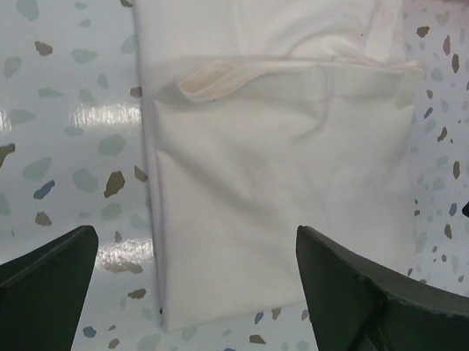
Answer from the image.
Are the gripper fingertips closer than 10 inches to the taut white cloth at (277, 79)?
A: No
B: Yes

B

